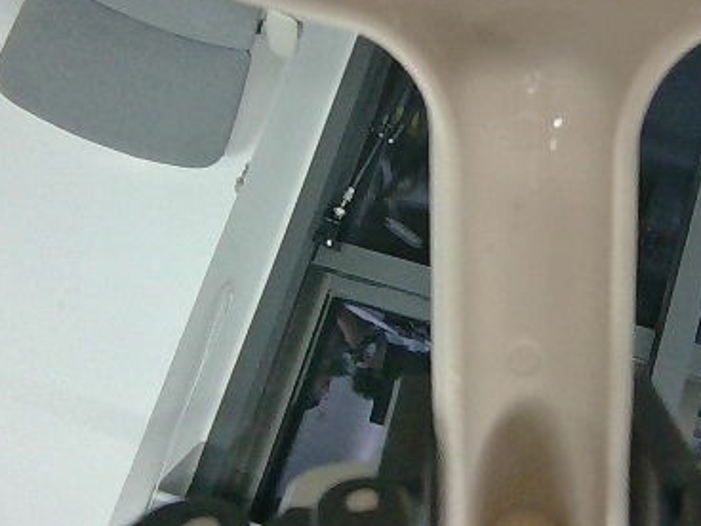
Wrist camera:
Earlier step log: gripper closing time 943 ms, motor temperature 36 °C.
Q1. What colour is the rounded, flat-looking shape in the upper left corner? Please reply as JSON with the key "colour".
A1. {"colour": "grey"}

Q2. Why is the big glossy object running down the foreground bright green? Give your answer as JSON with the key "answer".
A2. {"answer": "It isn't bright green; the big glossy object in the foreground is beige."}

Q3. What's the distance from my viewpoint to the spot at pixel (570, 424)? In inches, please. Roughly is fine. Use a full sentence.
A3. The photo places the spot at pixel (570, 424) at a depth of 5 inches.

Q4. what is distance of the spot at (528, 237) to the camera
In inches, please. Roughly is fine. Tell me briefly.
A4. The depth of the spot at (528, 237) is 5 inches.

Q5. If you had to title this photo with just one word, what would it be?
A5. Closeup

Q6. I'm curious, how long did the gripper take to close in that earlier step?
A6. The gripper took 943 ms to close.

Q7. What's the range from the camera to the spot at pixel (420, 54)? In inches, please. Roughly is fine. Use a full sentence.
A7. Seen from the camera, the spot at pixel (420, 54) lies at a depth of 5 inches.

